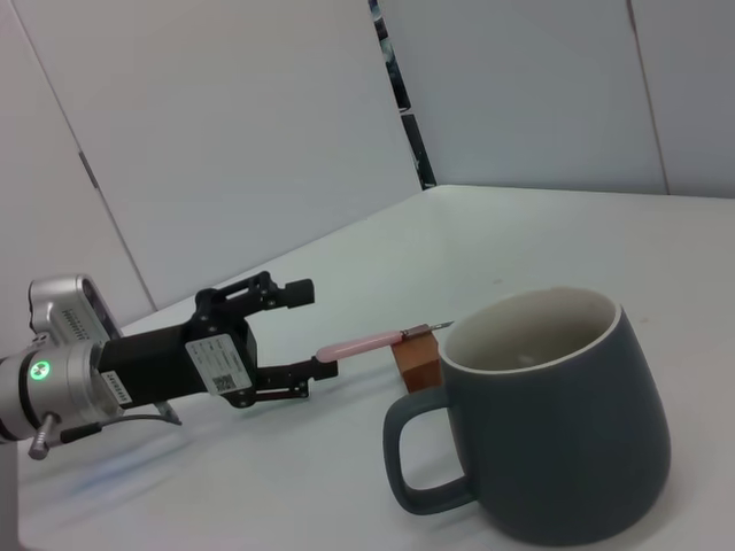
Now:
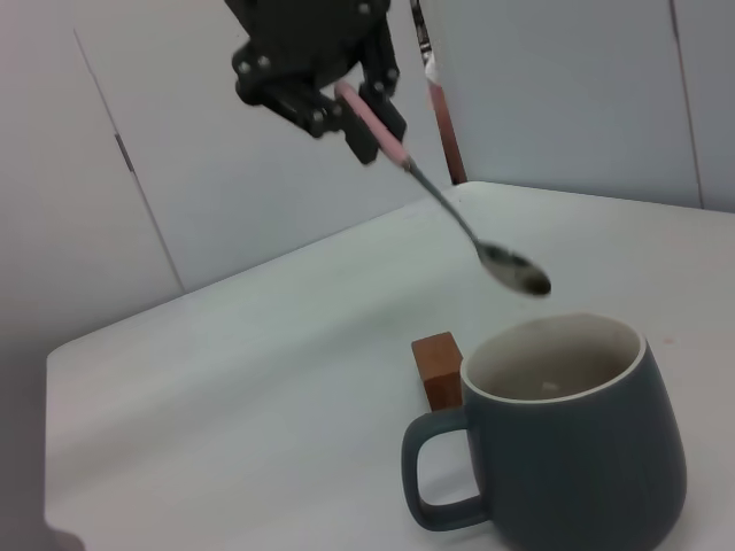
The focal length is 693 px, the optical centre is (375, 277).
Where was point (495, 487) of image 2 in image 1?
[479, 464]
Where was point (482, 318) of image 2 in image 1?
[459, 311]
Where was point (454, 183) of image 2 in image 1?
[424, 188]
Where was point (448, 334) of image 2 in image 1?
[424, 326]
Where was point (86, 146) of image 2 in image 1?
[50, 163]
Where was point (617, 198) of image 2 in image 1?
[585, 191]
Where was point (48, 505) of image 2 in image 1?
[22, 523]
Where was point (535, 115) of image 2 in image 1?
[500, 115]
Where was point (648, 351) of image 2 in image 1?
[623, 317]
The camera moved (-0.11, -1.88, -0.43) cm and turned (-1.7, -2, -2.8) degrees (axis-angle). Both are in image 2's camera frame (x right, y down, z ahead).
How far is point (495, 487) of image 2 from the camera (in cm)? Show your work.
In image 1: (479, 464)
Lens distortion: small
Without the rotation = (479, 464) rotated by (1.7, 2, 2.8) degrees = (494, 449)
Disparity in y = 449 - 487 = -38 px
Pixels from centre = 449 - 277 = 172 px
Depth = (focal length × move down - pixels from centre × move ahead) / disparity = (693 × (-1.88) - 172 × (-0.43)) / (-38) = (-1302.84 - (-73.96)) / (-38) = -1228.88 / (-38) = 32.3 cm
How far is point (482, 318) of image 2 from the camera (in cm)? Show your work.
In image 1: (459, 311)
Lens distortion: small
Without the rotation = (459, 311) rotated by (1.7, 2, 2.8) degrees = (482, 295)
Disparity in y = 295 - 318 = -23 px
Pixels from centre = 295 - 277 = 18 px
Depth = (focal length × move down - pixels from centre × move ahead) / disparity = (693 × (-1.88) - 18 × (-0.43)) / (-23) = (-1302.84 - (-7.74)) / (-23) = -1295.1 / (-23) = 56.3 cm
